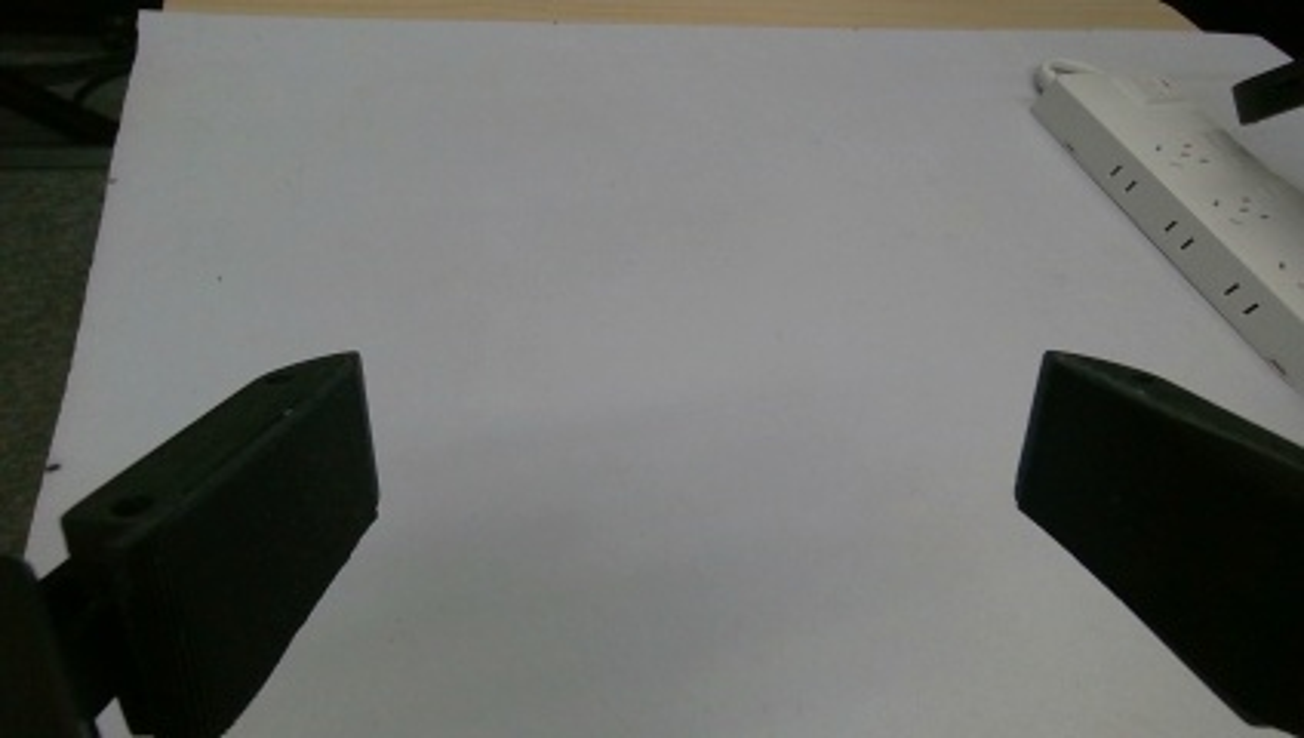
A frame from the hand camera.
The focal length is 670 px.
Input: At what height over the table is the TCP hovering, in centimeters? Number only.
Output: 11.0
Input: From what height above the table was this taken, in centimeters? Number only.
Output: 20.2
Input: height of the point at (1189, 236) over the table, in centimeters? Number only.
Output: 1.6
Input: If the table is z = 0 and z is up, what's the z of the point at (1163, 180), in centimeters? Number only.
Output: 2.5
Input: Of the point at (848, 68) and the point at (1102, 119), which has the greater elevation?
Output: point at (1102, 119)
